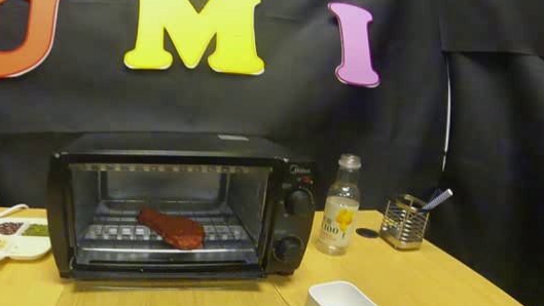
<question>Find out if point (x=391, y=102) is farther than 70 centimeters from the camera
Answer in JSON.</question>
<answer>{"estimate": true}</answer>
